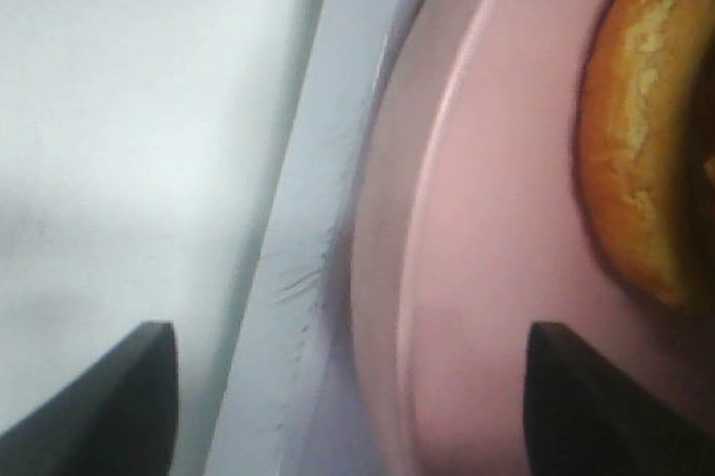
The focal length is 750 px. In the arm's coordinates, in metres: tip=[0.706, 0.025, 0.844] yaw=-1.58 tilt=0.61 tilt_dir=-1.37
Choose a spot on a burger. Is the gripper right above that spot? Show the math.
Burger: pixel (656, 102)
Where the gripper would land: (145, 226)
Gap right in the picture ~ 0.114 m
Gap up in the picture ~ 0.032 m
Picture right, in the arm's axes = (cos(yaw), sin(yaw)) = (cos(-1.58), sin(-1.58)) = (-0.009, -1.000)
Picture up, in the arm's axes = (-sin(yaw), cos(yaw)) = (1.000, -0.009)
Move = gap right * picture right + gap up * picture up = 0.114 * (-0.009, -1.000) + 0.032 * (1.000, -0.009) = (0.031, -0.114) m
Target = tip + move = (0.706, 0.025) + (0.031, -0.114) = (0.737, -0.089) m
Distance to move = sqrt(0.031**2 + (-0.114)**2) = 0.118 m
Lined up (within 0.02 m)? 0.118 >= 0.02, so no
